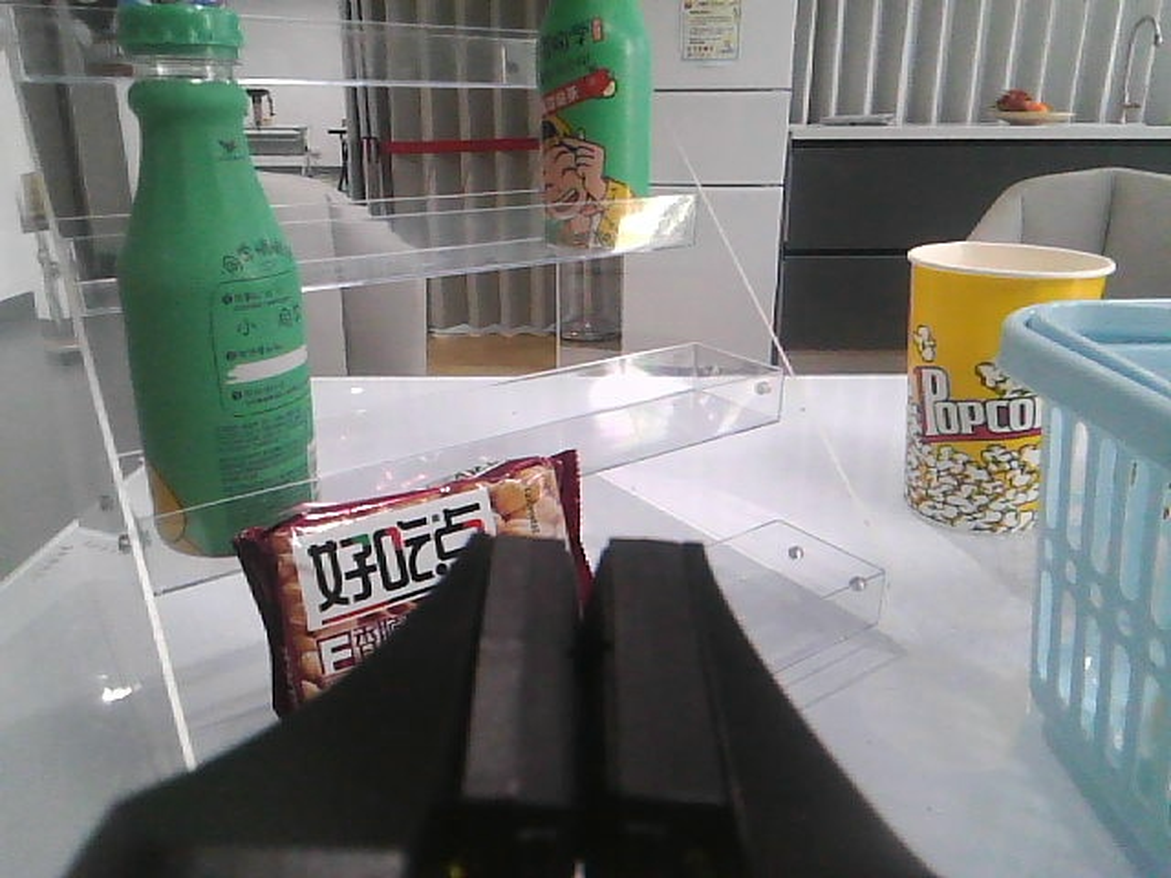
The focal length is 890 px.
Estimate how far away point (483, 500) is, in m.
0.364
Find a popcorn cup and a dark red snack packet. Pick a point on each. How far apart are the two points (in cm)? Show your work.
Popcorn cup: at (974, 421), depth ≈ 57.3 cm
Dark red snack packet: at (339, 571), depth ≈ 32.9 cm
Gap across the image ≈ 34.0 cm
Depth gap = 57.3 - 32.9 = 24.4 cm
Total distance = √(gap across the image² + depth gap²) = √(34.0² + 24.4²) = 41.8 cm
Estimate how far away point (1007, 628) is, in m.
0.494
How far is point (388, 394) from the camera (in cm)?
88.5
